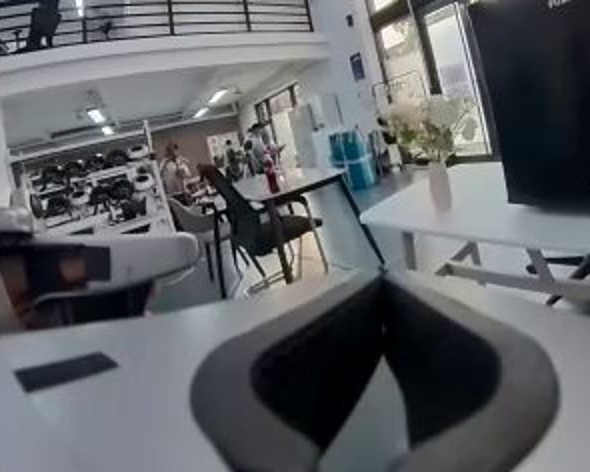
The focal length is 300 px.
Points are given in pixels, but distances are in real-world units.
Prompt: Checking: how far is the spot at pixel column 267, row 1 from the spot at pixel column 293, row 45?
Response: Approximately 0.99 meters

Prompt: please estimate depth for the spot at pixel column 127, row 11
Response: Approximately 3.62 meters

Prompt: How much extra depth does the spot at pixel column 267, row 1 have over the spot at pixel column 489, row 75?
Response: Approximately 3.89 meters

